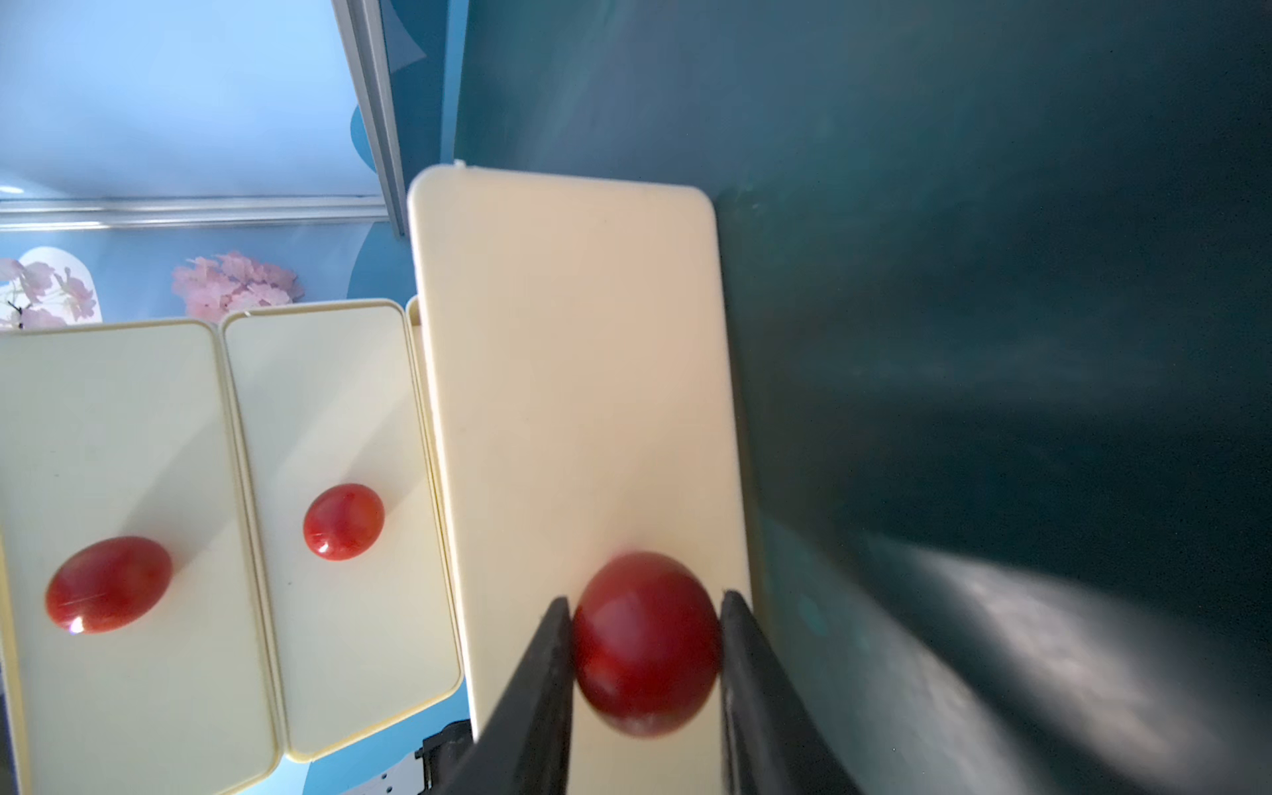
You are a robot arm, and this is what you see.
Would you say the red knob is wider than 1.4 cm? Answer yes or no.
yes

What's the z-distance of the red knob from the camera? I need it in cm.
about 7.4 cm

